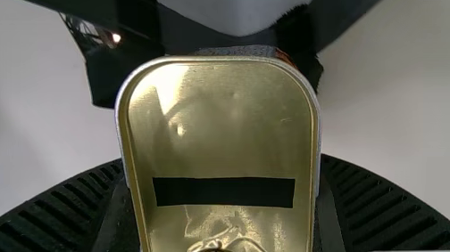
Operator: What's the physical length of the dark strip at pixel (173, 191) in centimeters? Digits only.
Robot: 4.0
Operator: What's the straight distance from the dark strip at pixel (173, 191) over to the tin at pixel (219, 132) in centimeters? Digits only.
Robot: 2.2
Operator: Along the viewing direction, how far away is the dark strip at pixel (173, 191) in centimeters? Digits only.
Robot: 10.1
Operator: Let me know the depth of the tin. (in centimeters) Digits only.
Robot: 9.5
